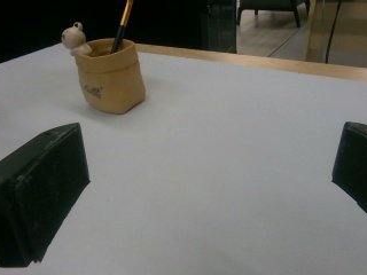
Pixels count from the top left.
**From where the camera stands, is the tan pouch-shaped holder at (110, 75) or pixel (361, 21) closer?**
The tan pouch-shaped holder at (110, 75).

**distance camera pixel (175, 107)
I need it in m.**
Approx. 0.326m.

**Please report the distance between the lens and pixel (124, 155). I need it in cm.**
Approx. 25.8cm.

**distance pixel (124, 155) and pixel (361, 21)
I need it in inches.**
Approx. 57.9in.

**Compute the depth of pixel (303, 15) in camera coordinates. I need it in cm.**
Approx. 324.7cm.

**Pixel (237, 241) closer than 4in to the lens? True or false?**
False.

